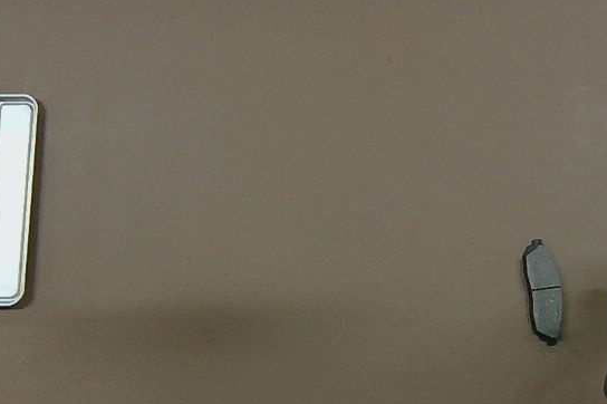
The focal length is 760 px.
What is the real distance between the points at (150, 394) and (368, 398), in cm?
24.3
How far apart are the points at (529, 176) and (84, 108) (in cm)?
52.4
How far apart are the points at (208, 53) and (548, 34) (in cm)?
40.4
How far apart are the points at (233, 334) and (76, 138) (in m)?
0.29
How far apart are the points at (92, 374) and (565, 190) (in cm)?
57.3
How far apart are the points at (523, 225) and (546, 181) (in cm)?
5.8
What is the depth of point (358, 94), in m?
0.90
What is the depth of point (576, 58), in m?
0.90
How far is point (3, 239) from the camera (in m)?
0.86
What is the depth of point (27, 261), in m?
0.86
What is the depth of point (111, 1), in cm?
90.5
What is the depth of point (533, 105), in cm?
89.6
